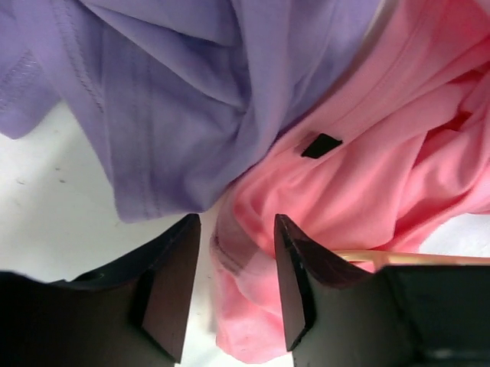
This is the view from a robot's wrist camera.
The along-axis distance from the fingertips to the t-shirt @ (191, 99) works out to 3.4 cm.
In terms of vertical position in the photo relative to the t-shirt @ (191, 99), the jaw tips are further down.
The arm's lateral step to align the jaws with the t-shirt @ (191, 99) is 1.9 cm left.
